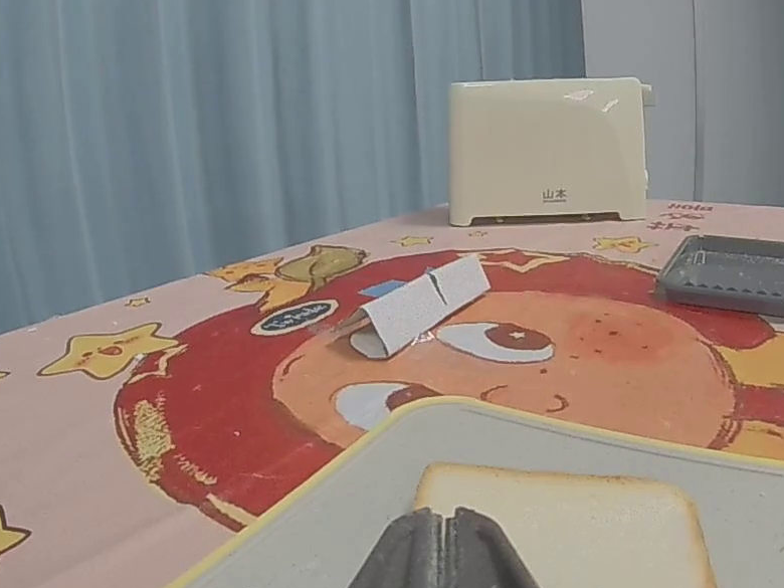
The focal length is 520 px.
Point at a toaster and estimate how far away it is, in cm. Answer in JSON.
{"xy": [531, 145], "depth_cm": 55.4}
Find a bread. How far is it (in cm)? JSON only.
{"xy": [611, 547], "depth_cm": 11.4}
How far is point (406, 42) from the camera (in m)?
1.425
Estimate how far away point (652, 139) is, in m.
2.561
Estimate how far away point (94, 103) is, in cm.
77.1
